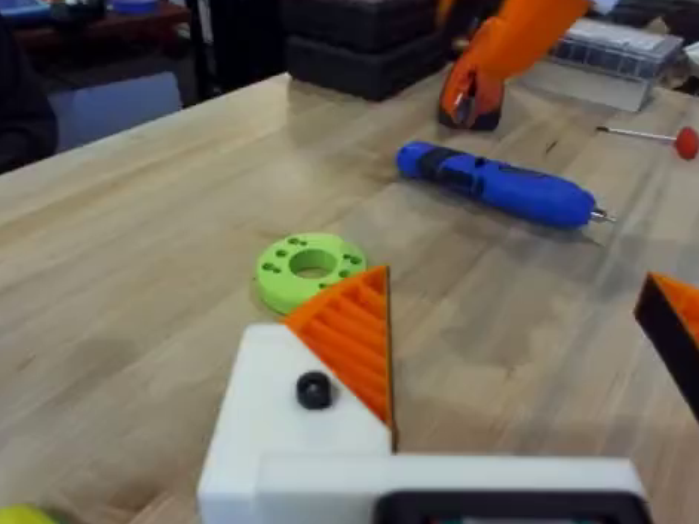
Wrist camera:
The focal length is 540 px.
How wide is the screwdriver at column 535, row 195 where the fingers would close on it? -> 41 mm
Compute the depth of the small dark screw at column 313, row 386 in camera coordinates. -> 131 mm
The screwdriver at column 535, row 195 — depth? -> 506 mm
